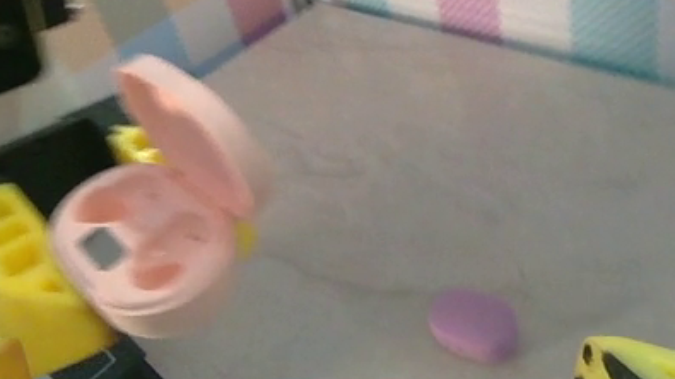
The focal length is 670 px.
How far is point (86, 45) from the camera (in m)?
0.83
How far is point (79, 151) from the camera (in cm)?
23.9
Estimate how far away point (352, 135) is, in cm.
68.9
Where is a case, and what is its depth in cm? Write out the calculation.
Pixel: (146, 238)
Edge pixels: (111, 321), (211, 91)
Span in the image = √((211 - 111)² + (321 - 91)²) = 251 px
Real span ≈ 6.1 cm
Distance = focal length × real span / span in the image = 670 × 6.1 / 251 = 16.3 cm
